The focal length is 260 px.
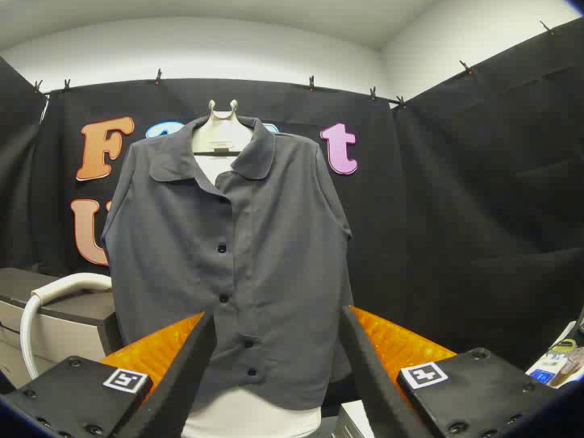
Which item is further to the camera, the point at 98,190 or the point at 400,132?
the point at 400,132

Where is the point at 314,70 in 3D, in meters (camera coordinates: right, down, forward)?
(0.192, -1.284, 1.703)

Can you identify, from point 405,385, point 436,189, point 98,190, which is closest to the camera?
point 405,385

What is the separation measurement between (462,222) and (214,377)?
1132 mm

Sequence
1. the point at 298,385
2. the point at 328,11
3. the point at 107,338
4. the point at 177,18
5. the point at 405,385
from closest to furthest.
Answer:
the point at 405,385 → the point at 107,338 → the point at 298,385 → the point at 177,18 → the point at 328,11

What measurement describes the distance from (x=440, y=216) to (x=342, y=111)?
0.801m

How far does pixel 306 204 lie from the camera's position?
1.579 feet

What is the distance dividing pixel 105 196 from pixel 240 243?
0.911 metres

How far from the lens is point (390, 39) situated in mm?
1848

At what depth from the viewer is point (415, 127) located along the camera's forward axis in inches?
51.05

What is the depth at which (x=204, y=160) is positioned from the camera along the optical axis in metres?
0.466

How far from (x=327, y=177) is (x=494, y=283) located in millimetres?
919

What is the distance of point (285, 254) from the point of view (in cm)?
45.5

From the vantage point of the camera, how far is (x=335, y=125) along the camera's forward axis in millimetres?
1270

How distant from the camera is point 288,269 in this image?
450mm

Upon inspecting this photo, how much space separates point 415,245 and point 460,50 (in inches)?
61.15

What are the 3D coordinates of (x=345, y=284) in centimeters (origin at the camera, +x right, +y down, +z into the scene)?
(10.0, 13.9, 46.8)

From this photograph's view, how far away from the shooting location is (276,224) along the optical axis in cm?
46.6

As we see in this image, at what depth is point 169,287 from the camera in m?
0.400

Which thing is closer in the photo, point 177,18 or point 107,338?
point 107,338

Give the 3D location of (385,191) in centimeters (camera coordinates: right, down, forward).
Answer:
(47.7, -15.5, 127.4)

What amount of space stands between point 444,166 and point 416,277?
0.640 metres

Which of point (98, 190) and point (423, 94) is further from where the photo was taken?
point (423, 94)
